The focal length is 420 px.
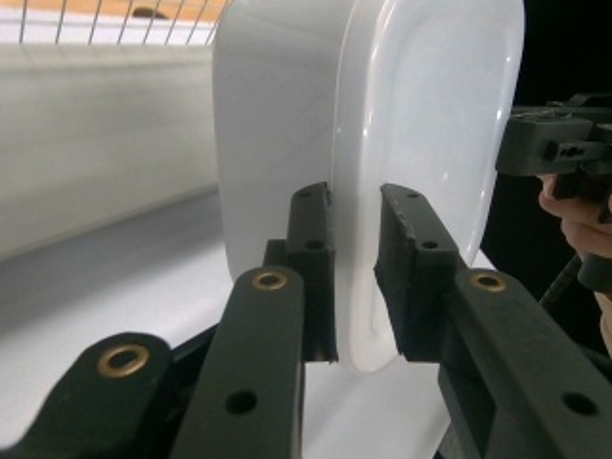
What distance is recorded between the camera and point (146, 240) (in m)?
0.31

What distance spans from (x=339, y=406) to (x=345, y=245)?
0.828ft

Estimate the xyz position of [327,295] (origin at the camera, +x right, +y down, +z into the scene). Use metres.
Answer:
(0.004, 0.013, 0.081)

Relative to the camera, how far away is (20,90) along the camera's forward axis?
299 mm

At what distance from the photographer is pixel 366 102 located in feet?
0.34

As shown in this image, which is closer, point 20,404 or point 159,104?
point 20,404

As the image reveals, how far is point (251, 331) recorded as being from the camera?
62 mm

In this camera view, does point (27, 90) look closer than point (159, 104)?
Yes

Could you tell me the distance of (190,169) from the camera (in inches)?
13.66

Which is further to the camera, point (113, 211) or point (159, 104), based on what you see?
point (159, 104)

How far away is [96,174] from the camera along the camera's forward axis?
297 mm

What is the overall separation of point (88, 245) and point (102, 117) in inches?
4.13

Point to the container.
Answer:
(419,123)

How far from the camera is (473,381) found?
7.2cm

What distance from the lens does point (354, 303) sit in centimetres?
12.4

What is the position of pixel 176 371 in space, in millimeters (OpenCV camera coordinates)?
(-20, 22, 64)

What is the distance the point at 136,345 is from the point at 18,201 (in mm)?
249

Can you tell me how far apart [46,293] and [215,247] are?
12.0 cm
